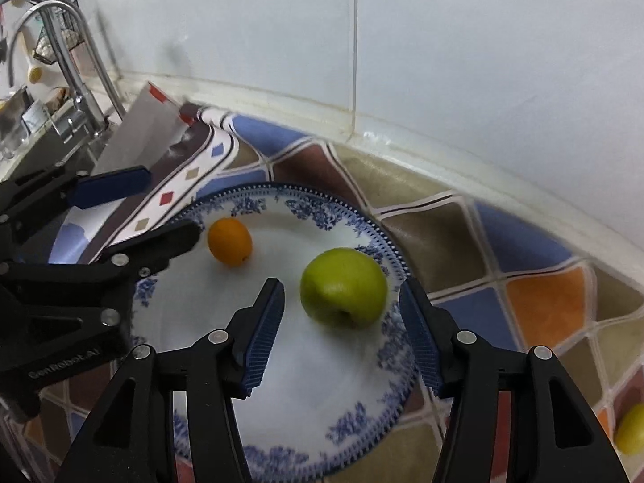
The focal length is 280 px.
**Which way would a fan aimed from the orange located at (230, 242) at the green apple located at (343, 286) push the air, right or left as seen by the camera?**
right

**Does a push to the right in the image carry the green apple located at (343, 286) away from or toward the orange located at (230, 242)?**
away from

